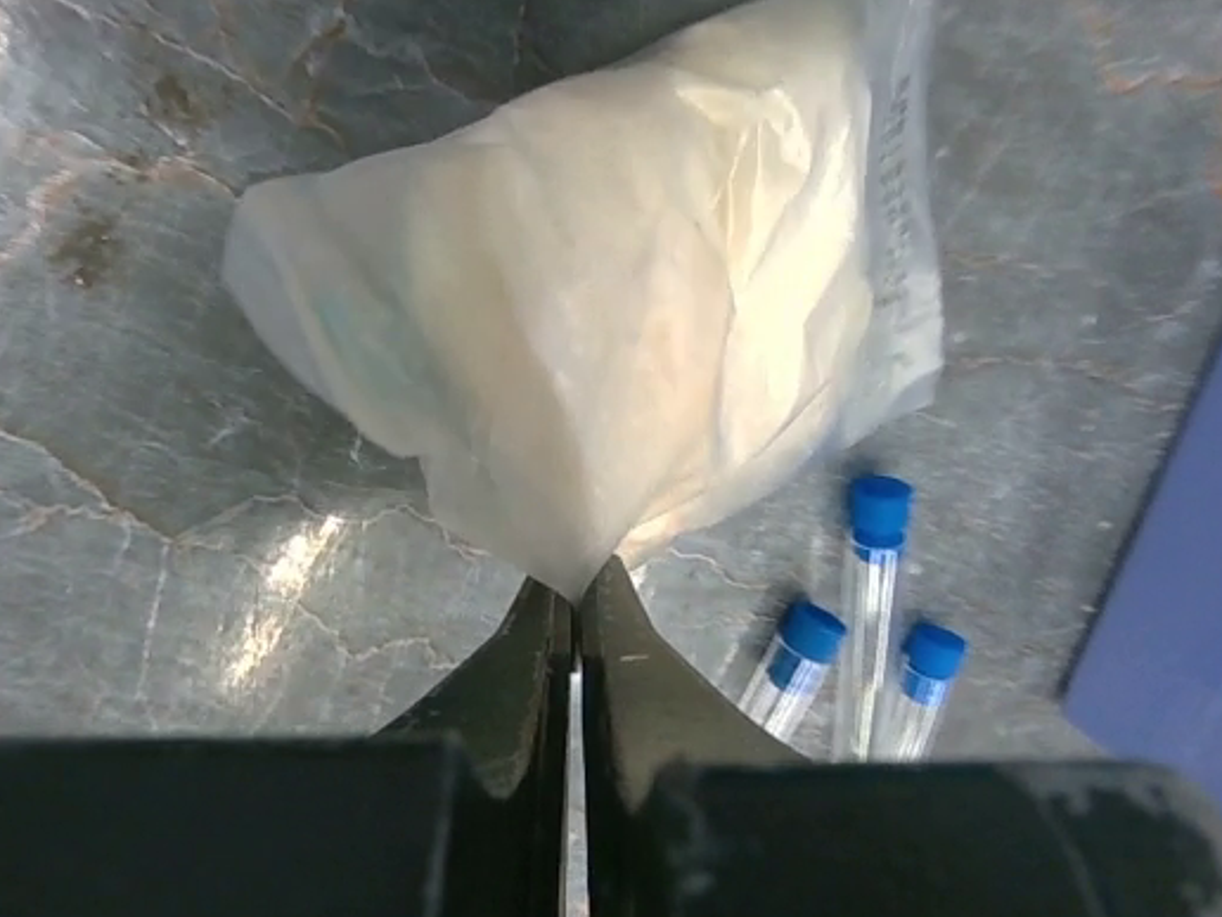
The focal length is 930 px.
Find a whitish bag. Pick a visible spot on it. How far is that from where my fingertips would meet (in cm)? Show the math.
Where the fingertips would meet: pixel (578, 580), depth ≈ 14.9 cm
Whitish bag: pixel (614, 299), depth ≈ 13.3 cm
Ahead = object depth - fingertip depth = 13.3 - 14.9 = -1.6 cm
Right of the fingertips ≈ 0.5 cm
Down from the fingertips ≈ -4.2 cm
Straight-line distance = √(ahead² + right² + down²) = √((-1.6)² + 0.5² + (-4.2)²) = 4.5 cm
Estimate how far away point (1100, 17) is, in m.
0.18
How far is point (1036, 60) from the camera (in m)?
0.18
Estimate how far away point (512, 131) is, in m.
0.13
